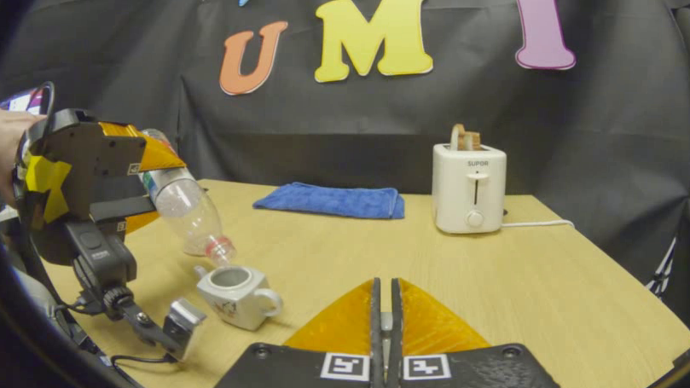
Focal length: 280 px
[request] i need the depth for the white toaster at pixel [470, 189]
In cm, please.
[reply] 44.2
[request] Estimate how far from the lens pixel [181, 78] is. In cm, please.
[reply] 113.0
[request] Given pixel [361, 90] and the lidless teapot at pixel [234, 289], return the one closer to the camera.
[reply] lidless teapot at pixel [234, 289]
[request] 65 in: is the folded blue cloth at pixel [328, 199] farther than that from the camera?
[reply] No.
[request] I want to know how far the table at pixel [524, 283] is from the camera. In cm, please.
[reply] 28.9
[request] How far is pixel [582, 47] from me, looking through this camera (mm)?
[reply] 398
